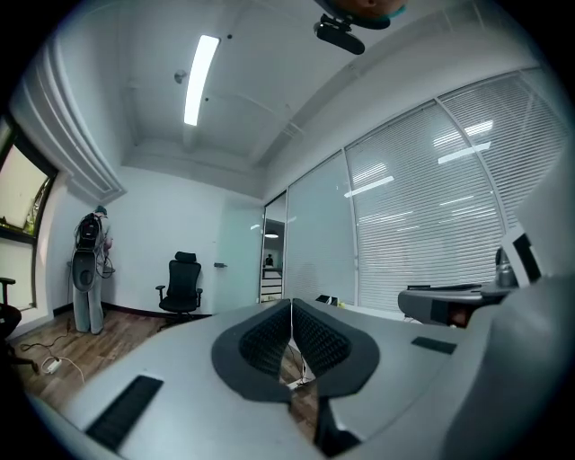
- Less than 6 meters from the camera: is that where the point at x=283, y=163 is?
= Yes.
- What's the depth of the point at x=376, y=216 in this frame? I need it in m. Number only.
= 1.05
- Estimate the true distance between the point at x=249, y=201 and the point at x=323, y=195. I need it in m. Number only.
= 1.89
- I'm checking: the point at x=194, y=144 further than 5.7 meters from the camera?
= No.
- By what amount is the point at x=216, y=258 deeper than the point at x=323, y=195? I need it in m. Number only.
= 0.76
